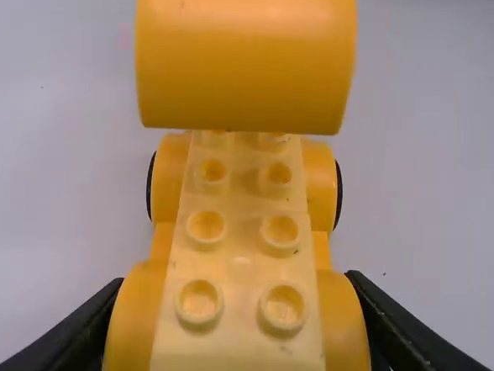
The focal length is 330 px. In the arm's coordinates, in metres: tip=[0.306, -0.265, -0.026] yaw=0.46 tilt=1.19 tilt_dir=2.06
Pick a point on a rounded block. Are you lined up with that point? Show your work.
Rounded block: pixel (246, 53)
Going straight down, the gripper lands at: (234, 293)
Gap right in the image ≈ 0.007 m
Gap up in the image ≈ 0.011 m
Image right, in the arm's axes = (cos(yaw), sin(yaw)) = (cos(0.46), sin(0.46)) = (0.896, 0.444)
Image up, in the arm's axes = (-sin(yaw), cos(yaw)) = (-0.444, 0.896)
Move = gap right × image right + gap up × image up = 0.007 × (0.896, 0.444) + 0.011 × (-0.444, 0.896) = (0.001, 0.013) m
New position = tip + move = (0.306, -0.265) + (0.001, 0.013) = (0.307, -0.252) m
Length of the move = √(0.001² + 0.013²) = 0.013 m
Lined up (within 0.02 m)? 0.013 < 0.02, so yes
